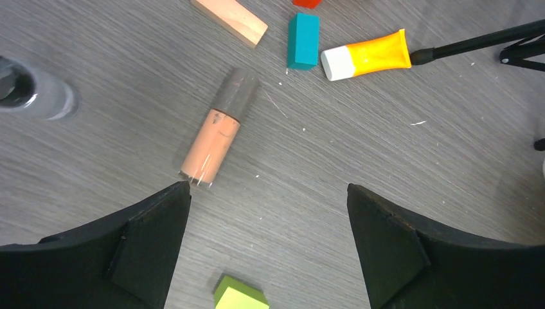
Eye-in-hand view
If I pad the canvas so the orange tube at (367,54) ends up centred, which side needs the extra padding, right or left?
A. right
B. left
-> A
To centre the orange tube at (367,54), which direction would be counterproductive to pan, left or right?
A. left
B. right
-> A
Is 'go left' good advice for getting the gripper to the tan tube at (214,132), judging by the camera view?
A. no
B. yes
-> B
